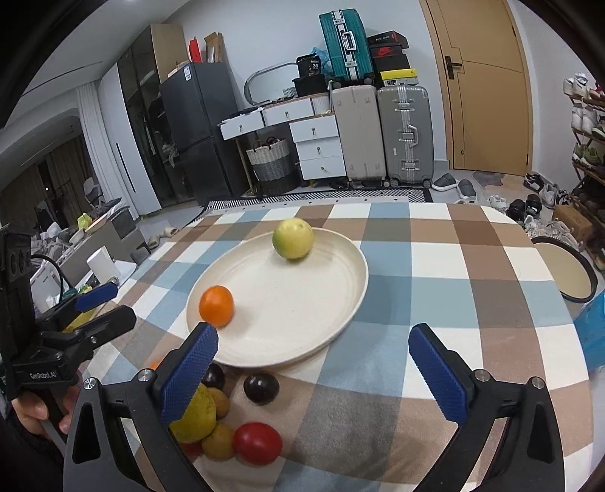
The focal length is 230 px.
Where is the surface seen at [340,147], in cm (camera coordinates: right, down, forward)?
(20.7, -87.2, 161.0)

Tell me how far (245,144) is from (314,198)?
987 mm

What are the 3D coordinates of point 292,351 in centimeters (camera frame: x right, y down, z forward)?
(-1.8, 7.9, 19.2)

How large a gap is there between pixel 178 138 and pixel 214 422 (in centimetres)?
254.6

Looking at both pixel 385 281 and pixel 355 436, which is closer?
pixel 355 436

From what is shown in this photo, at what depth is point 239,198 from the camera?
6.995 ft

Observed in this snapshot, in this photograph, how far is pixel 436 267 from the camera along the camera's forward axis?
23.9 centimetres

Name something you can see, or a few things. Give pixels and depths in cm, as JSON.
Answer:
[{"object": "yellow-green pear", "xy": [194, 417], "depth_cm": 10.6}, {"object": "dark plum", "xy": [261, 388], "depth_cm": 15.1}, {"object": "red fruit", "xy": [258, 442], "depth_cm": 11.0}]

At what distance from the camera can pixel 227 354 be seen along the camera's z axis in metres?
0.193

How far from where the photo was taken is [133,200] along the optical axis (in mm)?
2715

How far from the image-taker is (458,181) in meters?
1.501

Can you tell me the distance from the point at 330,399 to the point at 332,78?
1.873 meters

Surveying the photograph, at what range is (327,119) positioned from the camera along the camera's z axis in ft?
4.849

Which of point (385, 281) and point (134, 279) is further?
point (134, 279)

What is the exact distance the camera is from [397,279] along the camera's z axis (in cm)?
24.0

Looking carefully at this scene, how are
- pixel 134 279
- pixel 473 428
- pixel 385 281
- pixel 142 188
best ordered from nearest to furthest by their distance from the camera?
pixel 473 428 < pixel 385 281 < pixel 134 279 < pixel 142 188

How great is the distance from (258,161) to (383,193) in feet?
3.536

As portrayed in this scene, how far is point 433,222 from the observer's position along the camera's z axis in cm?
31.4
